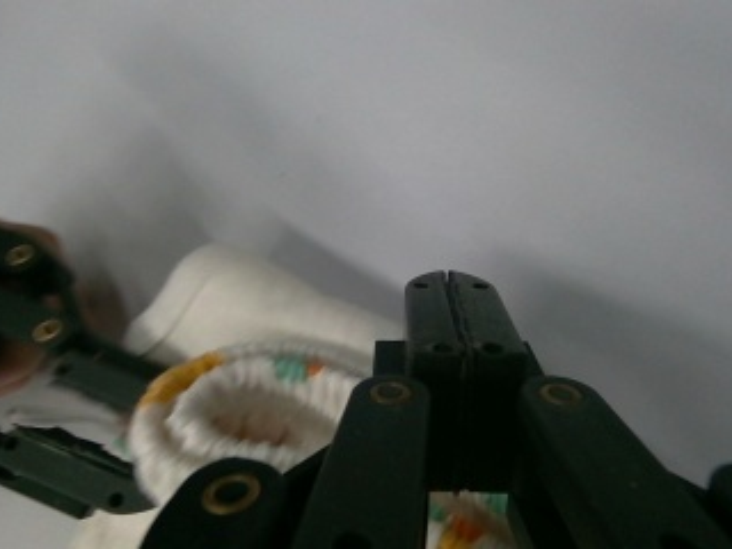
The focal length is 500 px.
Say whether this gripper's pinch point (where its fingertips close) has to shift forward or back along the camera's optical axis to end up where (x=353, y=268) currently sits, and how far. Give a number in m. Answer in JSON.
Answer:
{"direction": "forward", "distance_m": 0.029}

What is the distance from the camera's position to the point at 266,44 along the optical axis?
0.179 meters

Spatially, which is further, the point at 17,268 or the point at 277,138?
the point at 277,138

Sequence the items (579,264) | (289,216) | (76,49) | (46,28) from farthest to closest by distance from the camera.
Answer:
1. (46,28)
2. (76,49)
3. (289,216)
4. (579,264)

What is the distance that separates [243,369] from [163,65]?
166 mm

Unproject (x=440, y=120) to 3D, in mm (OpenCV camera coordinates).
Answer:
(21, -42, 135)

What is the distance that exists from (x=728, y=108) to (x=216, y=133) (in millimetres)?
157

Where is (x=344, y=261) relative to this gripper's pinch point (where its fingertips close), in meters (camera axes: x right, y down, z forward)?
(-0.021, -0.010, 0.032)

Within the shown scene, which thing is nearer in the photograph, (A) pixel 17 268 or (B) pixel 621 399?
(B) pixel 621 399

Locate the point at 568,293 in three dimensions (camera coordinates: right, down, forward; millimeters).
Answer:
(46, 4, 109)

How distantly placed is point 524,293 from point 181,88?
15.9cm

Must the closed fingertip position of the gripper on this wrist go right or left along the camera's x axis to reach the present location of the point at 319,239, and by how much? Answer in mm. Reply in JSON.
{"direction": "left", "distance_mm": 29}

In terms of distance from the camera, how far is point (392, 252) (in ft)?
0.443

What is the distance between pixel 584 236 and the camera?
0.109 m

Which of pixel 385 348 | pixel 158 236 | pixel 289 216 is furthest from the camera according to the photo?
pixel 158 236

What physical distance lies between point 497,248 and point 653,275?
0.035 meters

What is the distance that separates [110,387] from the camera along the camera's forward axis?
12.4 cm

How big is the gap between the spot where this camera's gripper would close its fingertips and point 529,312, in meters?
0.022

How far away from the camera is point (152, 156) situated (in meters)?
0.203

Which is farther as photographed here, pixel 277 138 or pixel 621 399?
pixel 277 138

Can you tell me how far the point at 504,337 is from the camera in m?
0.075

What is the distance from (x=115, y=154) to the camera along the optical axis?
8.54 inches

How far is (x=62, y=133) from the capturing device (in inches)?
9.70

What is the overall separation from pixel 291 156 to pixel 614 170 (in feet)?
0.321

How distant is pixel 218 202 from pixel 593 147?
124mm

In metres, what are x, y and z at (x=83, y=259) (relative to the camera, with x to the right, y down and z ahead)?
(-0.119, -0.006, 0.217)

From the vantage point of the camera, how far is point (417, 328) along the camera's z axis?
0.262ft
